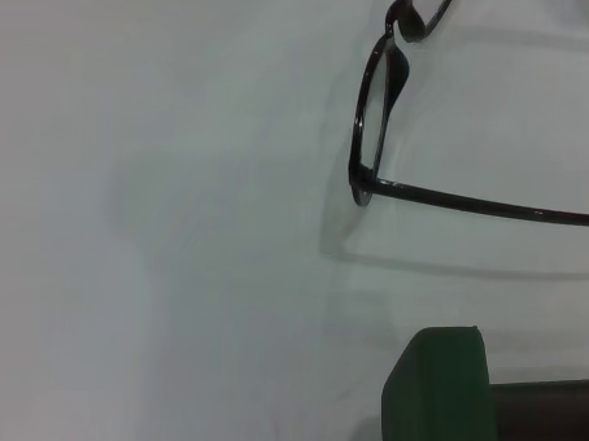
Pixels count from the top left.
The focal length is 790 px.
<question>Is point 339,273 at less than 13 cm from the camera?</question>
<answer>no</answer>
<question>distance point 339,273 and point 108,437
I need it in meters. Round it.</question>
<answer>0.10</answer>
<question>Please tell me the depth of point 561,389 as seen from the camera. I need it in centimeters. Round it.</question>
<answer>26</answer>
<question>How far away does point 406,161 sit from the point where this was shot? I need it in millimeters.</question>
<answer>318</answer>
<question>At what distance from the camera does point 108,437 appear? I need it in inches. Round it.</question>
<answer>11</answer>
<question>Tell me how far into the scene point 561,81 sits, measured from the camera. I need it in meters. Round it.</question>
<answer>0.32</answer>
